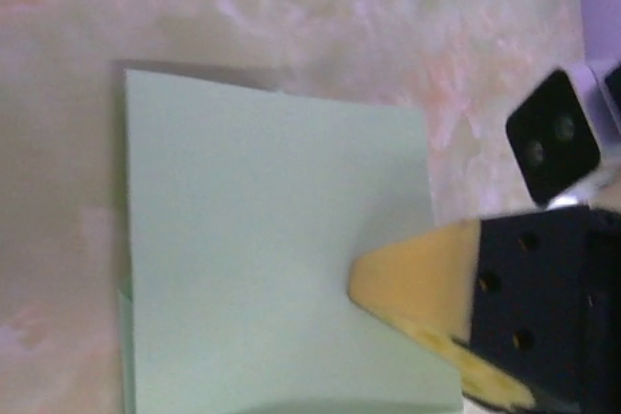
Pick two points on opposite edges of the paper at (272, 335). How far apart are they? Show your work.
True size ≈ 8.3 cm
Opposite edges: (132, 335), (401, 335)
Apparent size = 401 - 132 = 269 px
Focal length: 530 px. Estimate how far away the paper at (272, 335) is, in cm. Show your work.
Depth = focal length · true size / apparent size = 530 · 8.3 / 269 = 16.4 cm
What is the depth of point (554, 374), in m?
0.139
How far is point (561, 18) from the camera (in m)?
0.439
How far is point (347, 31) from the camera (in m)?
0.222
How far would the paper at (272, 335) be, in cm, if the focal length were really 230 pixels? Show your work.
Depth = focal length · true size / apparent size = 230 · 8.3 / 269 = 7.1 cm
